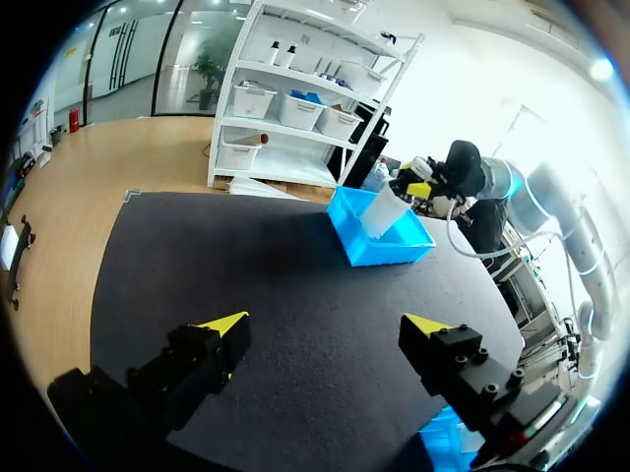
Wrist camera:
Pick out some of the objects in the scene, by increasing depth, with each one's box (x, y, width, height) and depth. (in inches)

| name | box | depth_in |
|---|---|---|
| blue plastic bin | [328, 187, 107, 79] | 20.6 |
| white metal shelf | [236, 60, 143, 48] | 39.3 |
| white storage bin | [233, 85, 45, 34] | 41.8 |
| white storage bin | [338, 60, 48, 37] | 44.9 |
| white storage bin | [280, 93, 46, 38] | 46.4 |
| white metal shelf | [221, 105, 135, 45] | 46.6 |
| brown cardboard tube | [231, 134, 38, 12] | 50.7 |
| white storage bin | [317, 107, 46, 34] | 51.6 |
| white storage bin | [217, 137, 45, 33] | 52.0 |
| white metal shelf | [215, 147, 122, 41] | 63.7 |
| clear plastic bottle | [361, 157, 29, 36] | 86.9 |

